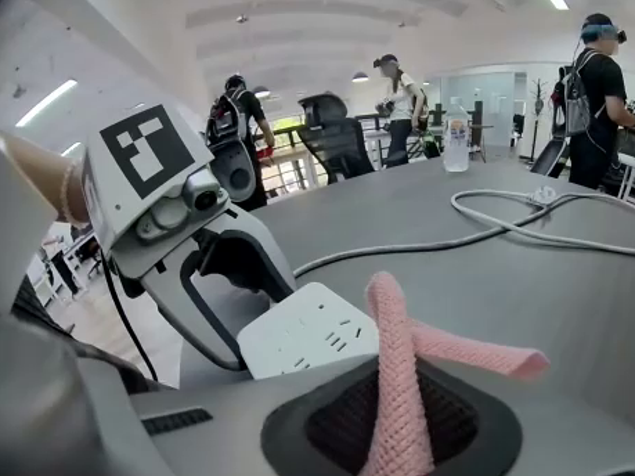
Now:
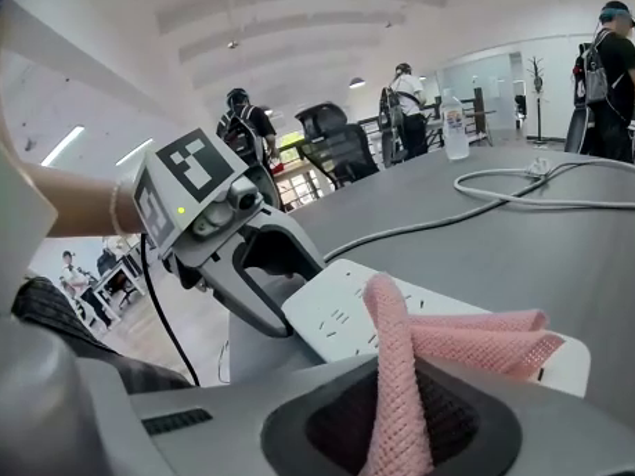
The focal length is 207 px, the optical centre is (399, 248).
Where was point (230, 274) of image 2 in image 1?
[176, 291]
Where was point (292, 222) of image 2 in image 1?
[261, 227]
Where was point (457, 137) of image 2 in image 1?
[458, 149]
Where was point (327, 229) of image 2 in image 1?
[305, 233]
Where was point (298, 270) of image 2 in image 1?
[264, 287]
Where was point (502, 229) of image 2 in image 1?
[501, 262]
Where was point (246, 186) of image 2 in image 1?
[206, 181]
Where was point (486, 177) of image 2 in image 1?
[485, 198]
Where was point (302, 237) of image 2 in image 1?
[271, 248]
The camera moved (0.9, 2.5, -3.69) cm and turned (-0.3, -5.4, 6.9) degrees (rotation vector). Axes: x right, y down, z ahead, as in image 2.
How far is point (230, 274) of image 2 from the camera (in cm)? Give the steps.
Same point in image 1: (176, 291)
Lens distortion: too large to triangulate
Estimated depth ≈ 14.8 cm
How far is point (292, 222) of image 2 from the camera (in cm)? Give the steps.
Same point in image 1: (261, 227)
Lens distortion: too large to triangulate
Estimated depth ≈ 22.2 cm
